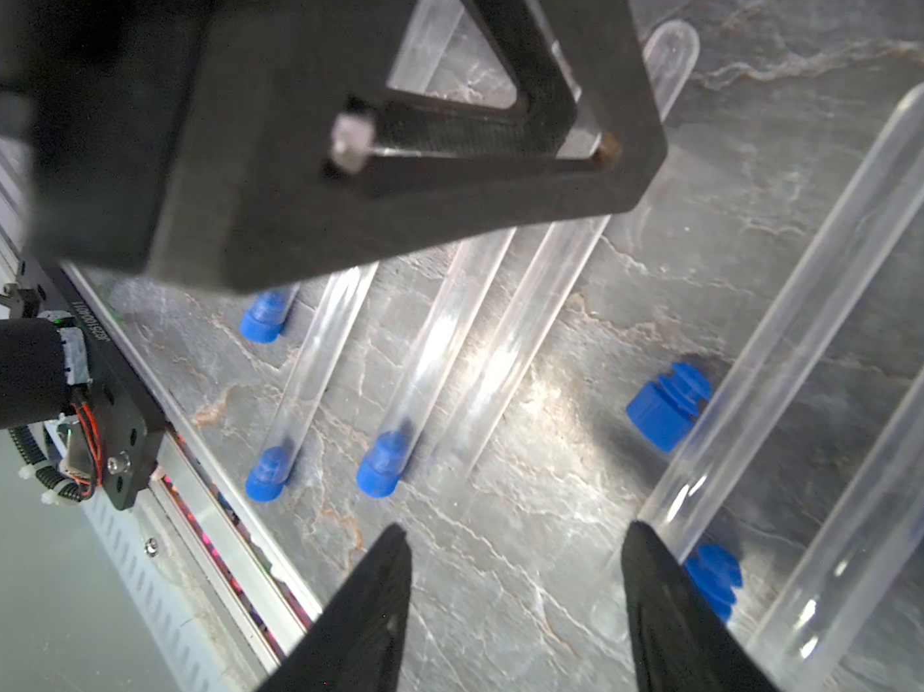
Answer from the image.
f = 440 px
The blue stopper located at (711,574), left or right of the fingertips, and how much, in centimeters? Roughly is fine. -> right: 5 cm
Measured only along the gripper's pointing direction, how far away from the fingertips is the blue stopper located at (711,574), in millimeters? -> approx. 13 mm
